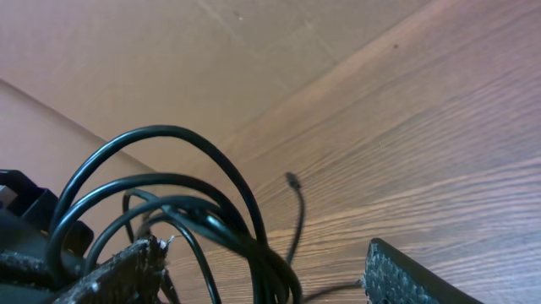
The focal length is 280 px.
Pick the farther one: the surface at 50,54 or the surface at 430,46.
surface at 50,54
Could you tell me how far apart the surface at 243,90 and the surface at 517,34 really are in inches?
21.5
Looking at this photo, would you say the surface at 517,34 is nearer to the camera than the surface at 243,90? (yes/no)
yes
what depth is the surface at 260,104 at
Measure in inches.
30.0
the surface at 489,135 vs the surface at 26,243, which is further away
surface at 489,135
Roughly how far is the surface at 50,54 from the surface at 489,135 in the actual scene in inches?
38.8
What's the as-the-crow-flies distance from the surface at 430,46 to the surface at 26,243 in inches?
21.5
